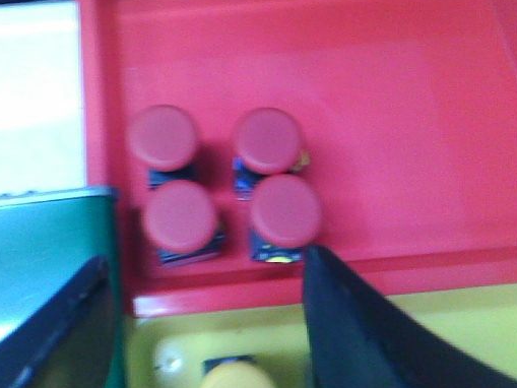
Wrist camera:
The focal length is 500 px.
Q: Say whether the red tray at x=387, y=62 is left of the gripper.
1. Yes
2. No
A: 2
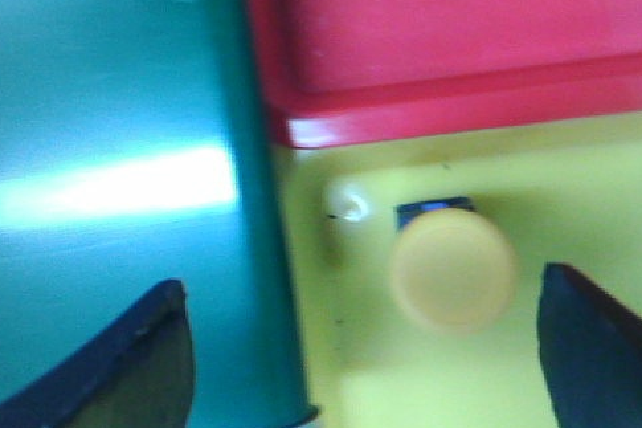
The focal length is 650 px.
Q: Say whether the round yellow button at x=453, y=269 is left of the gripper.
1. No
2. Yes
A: 1
